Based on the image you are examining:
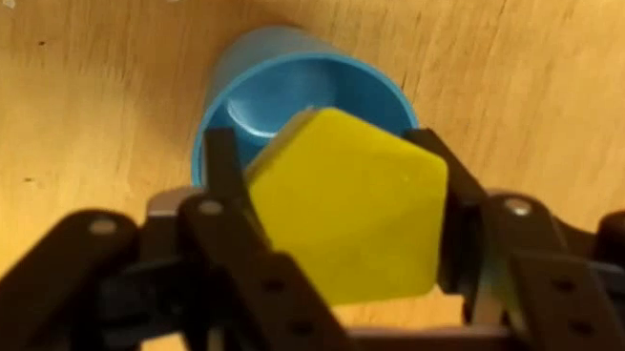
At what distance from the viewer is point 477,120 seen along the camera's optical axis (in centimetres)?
33.1

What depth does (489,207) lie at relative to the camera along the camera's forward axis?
0.14 metres

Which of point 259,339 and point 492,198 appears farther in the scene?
point 492,198

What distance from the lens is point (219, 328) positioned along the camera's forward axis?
10.3cm

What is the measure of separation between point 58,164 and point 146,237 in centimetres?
20.2

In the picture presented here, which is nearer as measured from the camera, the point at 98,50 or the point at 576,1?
the point at 98,50

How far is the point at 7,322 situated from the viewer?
0.09 m

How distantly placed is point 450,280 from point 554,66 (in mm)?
207

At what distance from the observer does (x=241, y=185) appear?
0.448 feet

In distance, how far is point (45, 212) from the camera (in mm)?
314

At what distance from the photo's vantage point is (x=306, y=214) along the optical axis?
0.481 feet

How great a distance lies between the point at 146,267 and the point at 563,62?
260 millimetres

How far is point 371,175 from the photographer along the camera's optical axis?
14.9cm

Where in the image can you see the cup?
(263, 51)

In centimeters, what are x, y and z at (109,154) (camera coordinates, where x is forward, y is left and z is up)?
(30.7, 9.2, 0.9)

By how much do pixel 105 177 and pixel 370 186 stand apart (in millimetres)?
195

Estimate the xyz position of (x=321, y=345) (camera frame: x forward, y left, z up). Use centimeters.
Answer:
(8.8, -0.1, -2.0)

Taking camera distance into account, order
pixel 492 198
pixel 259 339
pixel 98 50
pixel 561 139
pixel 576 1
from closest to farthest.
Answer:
pixel 259 339, pixel 492 198, pixel 98 50, pixel 576 1, pixel 561 139
